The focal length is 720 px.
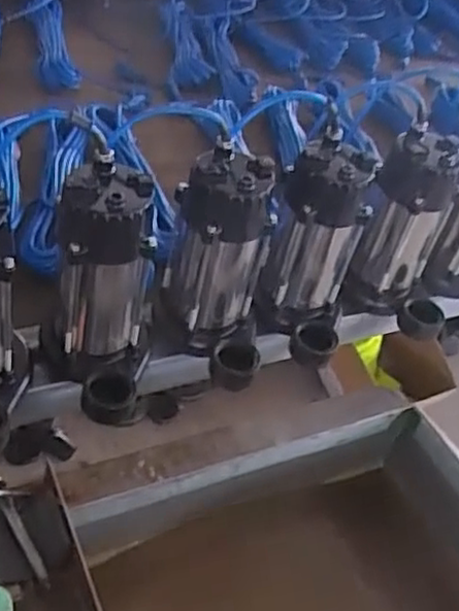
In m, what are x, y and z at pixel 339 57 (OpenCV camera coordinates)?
(0.236, -0.531, 1.502)

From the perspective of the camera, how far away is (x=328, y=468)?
2.802 ft

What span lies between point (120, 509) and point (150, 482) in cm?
4.0

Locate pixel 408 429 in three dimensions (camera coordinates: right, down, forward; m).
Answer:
(0.212, 0.145, 0.859)

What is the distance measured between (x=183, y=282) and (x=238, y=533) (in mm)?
294

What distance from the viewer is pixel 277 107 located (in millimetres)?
1231

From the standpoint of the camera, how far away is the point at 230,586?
2.684 feet

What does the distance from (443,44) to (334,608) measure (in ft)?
4.11

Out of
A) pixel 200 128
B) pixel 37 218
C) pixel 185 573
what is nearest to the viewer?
pixel 185 573

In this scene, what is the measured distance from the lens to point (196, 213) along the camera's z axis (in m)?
0.73

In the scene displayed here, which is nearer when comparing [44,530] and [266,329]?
[44,530]

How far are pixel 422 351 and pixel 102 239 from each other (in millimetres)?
1250

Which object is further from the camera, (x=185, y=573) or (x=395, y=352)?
(x=395, y=352)

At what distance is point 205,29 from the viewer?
143.7 cm

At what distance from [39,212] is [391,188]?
448 mm

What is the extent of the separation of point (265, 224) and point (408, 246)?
254 mm

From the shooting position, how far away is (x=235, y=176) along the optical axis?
2.387 ft

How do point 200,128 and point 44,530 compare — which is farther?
point 200,128

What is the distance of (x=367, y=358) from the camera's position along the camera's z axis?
1.82 meters

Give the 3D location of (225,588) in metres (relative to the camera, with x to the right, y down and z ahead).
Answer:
(-0.005, 0.313, 0.817)

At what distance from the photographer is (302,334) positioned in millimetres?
863

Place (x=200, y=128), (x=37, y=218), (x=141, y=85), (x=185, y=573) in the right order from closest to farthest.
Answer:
(x=185, y=573), (x=37, y=218), (x=200, y=128), (x=141, y=85)

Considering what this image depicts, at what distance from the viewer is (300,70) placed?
4.697 ft
